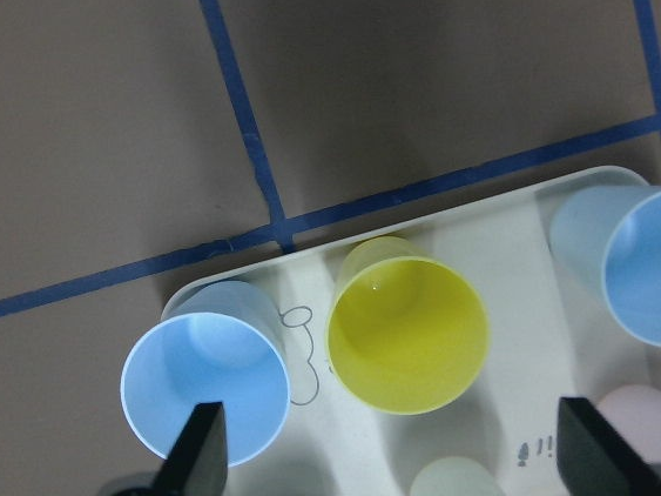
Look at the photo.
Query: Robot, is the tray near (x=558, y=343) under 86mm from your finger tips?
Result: no
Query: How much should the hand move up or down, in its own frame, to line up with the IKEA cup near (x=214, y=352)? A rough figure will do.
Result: The up/down move of the end effector in its own frame that lines it up with the IKEA cup near (x=214, y=352) is 21mm down.
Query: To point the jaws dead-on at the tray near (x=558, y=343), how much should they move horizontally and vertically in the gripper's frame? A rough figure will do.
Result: The in-plane displacement from the gripper axis to the tray near (x=558, y=343) amounts to 100mm right and 24mm down.
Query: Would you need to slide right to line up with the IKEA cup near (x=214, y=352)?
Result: no
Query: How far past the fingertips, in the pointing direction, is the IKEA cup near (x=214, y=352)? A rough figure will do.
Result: The approach-axis offset between the TCP and the IKEA cup near (x=214, y=352) is 106mm.
